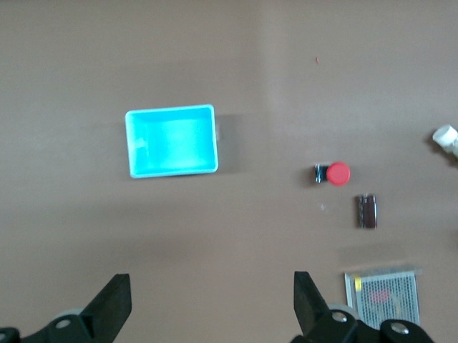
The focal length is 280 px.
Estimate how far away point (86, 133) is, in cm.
52.6
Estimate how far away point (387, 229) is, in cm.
53.7
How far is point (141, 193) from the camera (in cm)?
53.4
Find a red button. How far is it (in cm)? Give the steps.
Position in the image: (338, 174)
Edges: (338, 161), (338, 186)
Apparent span = 186 − 161 = 25 px
Physical span ≈ 4.0 cm
Distance = focal length × physical span / apparent span = 280 × 4.0 / 25 = 44.8 cm
